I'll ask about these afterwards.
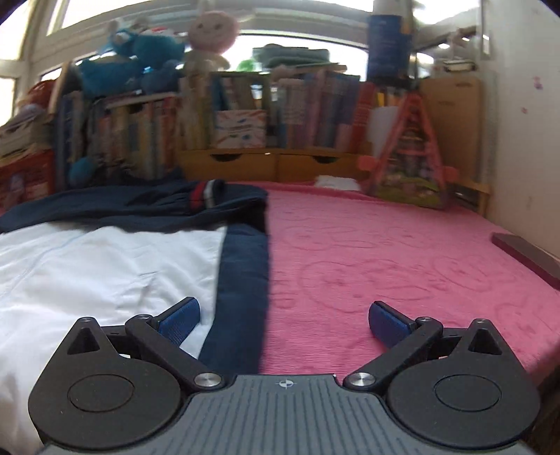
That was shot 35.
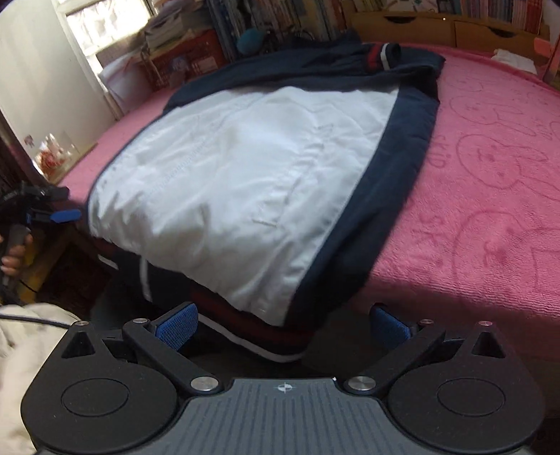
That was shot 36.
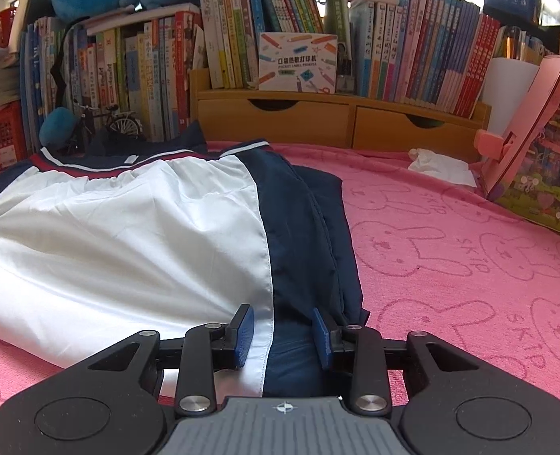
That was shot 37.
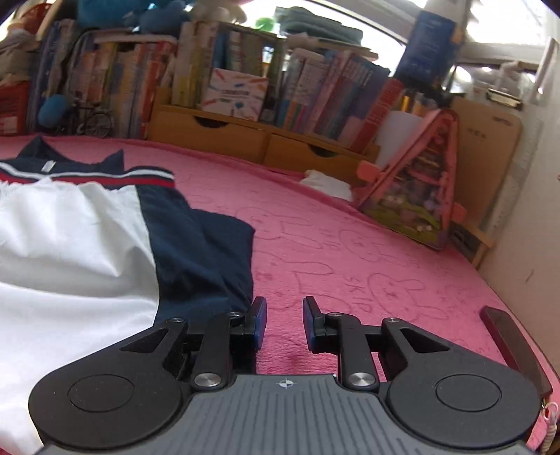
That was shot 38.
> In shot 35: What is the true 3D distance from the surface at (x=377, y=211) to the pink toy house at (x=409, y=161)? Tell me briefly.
Looks like 15.6 cm.
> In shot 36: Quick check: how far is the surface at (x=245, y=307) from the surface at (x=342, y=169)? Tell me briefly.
12.8 cm or so.
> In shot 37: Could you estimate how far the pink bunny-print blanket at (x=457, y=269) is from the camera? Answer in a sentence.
I'd estimate 21.3 cm.
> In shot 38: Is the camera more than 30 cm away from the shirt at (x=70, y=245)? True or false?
False.
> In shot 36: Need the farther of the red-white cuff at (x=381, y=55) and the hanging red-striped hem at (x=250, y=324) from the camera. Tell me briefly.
Farther: the red-white cuff
